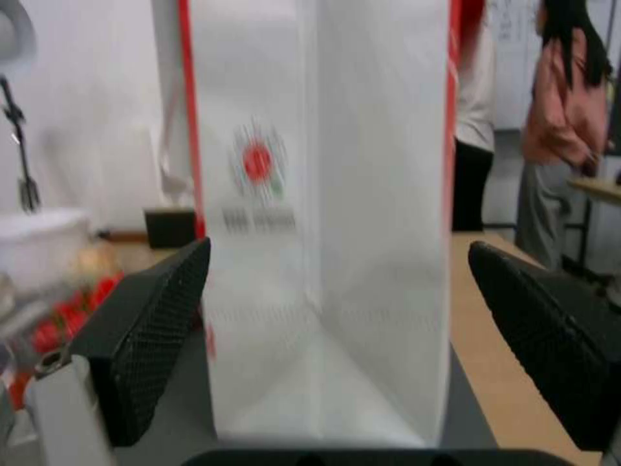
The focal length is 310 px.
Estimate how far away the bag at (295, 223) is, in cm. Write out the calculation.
True size: about 17.3 cm
Endpoints: (207, 224), (445, 223)
Size in the image = sqrt((445 - 207)^2 + (224 - 223)^2) = 238 px
Depth = focal length * true size / size in the image = 310 * 17.3 / 238 = 22.5 cm
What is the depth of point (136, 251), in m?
0.801
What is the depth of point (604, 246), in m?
2.314
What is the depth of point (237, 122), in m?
0.223
